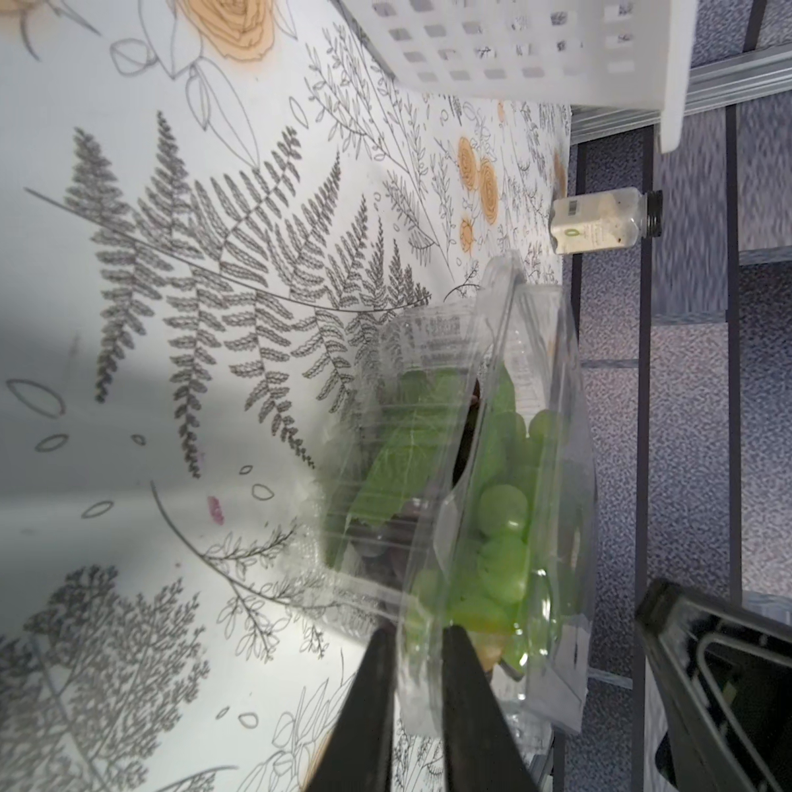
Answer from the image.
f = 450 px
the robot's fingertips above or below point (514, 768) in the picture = above
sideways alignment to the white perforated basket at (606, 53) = right: 57 mm
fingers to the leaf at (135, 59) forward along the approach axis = 53 mm
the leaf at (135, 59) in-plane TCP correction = left: 59 mm; up: 105 mm
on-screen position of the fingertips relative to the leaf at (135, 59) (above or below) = below
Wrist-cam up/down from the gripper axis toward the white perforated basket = up
